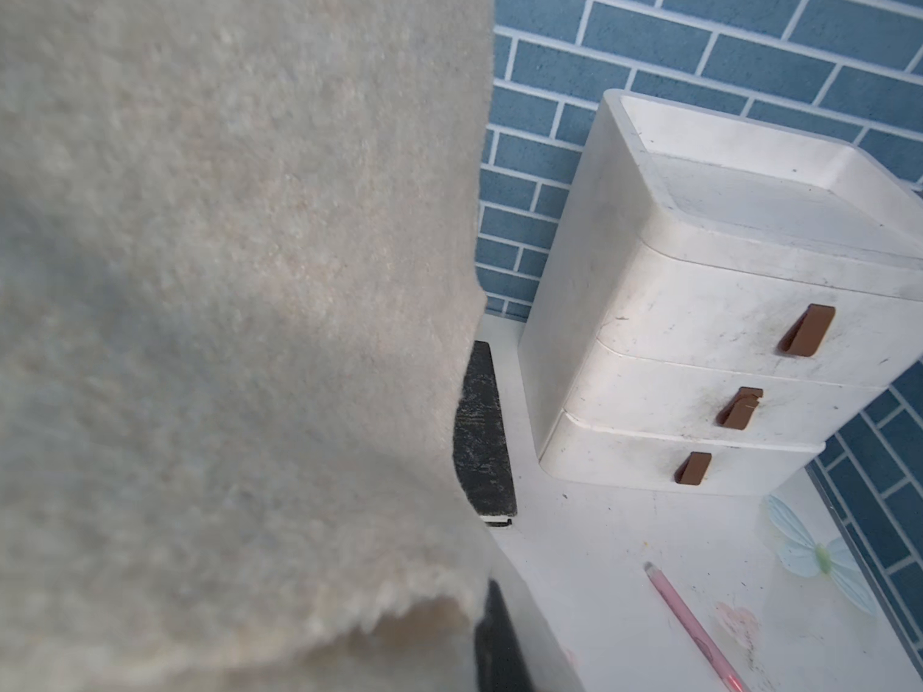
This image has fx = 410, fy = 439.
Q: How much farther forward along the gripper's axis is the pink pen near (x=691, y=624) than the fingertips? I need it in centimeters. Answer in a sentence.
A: Along the gripper's pointing direction, the pink pen near (x=691, y=624) lies ahead of the fingertips by 15.4 cm.
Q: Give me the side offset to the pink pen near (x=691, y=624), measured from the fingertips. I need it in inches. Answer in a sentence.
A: The arm's lateral step to align the jaws with the pink pen near (x=691, y=624) is 7.5 in right.
